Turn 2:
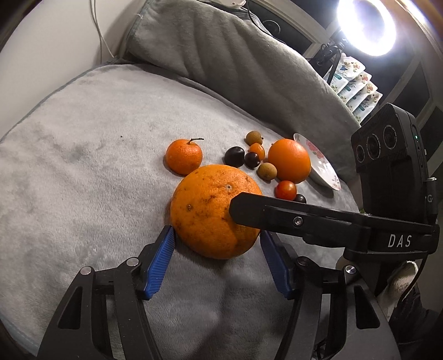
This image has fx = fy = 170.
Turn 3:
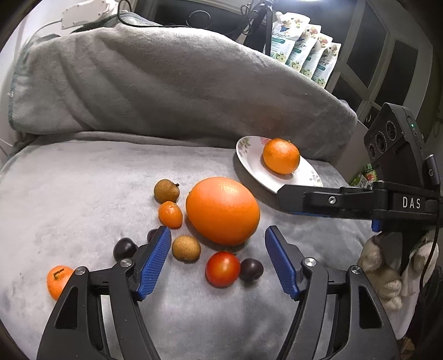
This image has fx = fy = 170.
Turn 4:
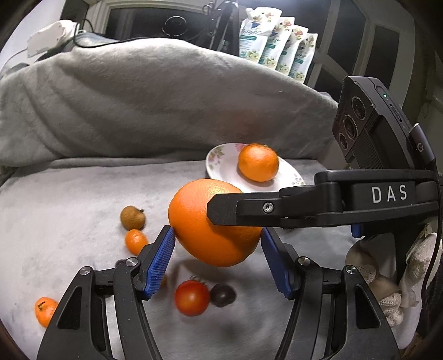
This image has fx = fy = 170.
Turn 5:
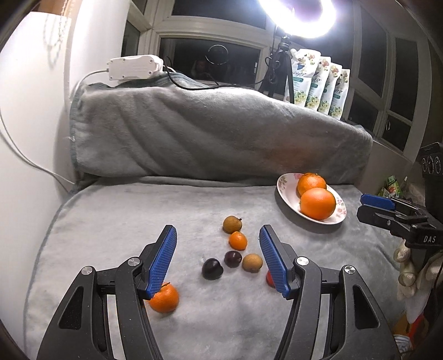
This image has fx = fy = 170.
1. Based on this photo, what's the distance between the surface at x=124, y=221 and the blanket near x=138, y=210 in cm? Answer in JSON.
{"answer_cm": 3.4}
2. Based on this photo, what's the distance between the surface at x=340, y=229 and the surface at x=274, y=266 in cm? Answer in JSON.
{"answer_cm": 30.9}
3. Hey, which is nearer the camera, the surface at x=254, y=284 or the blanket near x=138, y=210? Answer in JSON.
{"answer": "surface at x=254, y=284"}
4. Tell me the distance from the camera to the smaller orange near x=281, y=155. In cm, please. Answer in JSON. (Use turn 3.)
{"answer_cm": 27.2}
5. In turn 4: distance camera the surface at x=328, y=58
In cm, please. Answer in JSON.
{"answer_cm": 94.0}
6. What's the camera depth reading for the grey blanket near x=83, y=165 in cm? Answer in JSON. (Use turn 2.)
{"answer_cm": 11.1}
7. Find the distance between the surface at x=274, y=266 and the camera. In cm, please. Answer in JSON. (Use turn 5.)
{"answer_cm": 8.3}
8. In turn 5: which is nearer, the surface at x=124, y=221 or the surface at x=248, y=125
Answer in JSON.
{"answer": "surface at x=124, y=221"}
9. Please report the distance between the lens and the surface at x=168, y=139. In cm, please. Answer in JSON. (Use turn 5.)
{"answer_cm": 29.1}
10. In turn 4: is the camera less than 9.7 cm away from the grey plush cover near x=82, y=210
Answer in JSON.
{"answer": false}
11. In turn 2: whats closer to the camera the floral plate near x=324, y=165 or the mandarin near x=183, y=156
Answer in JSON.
{"answer": "mandarin"}
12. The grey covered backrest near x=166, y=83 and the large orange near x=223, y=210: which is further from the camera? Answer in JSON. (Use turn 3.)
{"answer": "grey covered backrest"}
